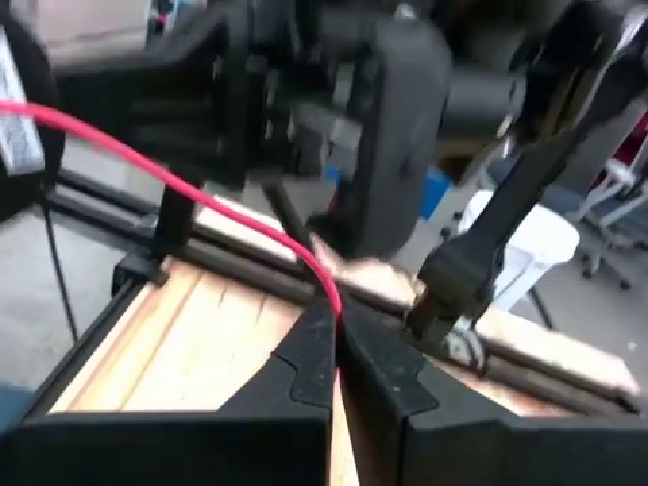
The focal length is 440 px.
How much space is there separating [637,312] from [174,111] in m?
3.651

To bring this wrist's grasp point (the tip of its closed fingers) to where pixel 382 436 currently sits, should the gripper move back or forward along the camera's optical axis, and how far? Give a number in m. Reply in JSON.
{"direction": "back", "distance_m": 0.042}

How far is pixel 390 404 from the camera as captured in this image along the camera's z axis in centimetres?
6.4

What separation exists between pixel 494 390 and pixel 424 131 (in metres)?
0.579

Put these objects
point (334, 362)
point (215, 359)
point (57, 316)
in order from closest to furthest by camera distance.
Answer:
point (334, 362) < point (215, 359) < point (57, 316)

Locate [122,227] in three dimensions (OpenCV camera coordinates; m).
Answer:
(-0.255, -0.020, 0.533)

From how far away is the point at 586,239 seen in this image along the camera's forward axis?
11.373ft

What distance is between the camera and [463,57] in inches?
7.30

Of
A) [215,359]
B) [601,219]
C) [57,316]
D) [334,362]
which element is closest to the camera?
[334,362]

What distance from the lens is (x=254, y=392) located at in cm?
6.2

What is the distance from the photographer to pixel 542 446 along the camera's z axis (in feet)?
0.119

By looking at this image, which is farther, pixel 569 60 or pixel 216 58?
pixel 569 60

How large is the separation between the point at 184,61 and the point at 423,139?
8.0 cm

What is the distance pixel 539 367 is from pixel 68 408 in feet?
1.982

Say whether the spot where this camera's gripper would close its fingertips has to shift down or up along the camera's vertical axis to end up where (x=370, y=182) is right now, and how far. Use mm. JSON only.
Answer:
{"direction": "up", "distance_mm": 32}

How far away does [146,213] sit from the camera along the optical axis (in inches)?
22.49

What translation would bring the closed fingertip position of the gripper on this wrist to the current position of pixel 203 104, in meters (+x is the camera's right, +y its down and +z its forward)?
(-0.044, -0.066, 0.036)

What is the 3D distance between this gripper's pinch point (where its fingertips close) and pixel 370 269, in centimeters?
61.2

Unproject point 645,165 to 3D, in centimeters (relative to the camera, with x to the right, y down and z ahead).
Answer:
(242.3, -58.7, 344.2)

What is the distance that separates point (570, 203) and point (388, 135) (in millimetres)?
2891

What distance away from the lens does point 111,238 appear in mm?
540

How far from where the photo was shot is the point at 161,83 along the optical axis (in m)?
0.136

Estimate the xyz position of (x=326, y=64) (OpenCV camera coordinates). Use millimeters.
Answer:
(0, -53, 129)

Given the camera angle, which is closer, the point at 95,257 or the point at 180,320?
the point at 180,320

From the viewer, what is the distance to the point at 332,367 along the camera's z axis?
2.80 inches

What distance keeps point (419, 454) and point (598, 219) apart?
142.96 inches

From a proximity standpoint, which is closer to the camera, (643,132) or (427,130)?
(427,130)
